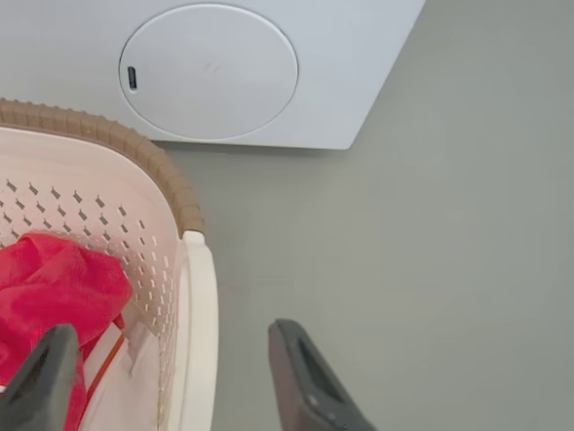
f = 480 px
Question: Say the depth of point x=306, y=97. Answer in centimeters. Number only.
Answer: 31.2

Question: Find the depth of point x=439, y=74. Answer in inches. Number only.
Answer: 17.9

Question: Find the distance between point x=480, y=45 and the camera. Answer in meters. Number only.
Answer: 0.481

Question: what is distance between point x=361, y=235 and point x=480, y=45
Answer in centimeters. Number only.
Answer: 22.6

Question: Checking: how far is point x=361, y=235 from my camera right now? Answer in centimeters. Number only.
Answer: 37.2

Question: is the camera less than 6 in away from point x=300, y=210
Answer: No

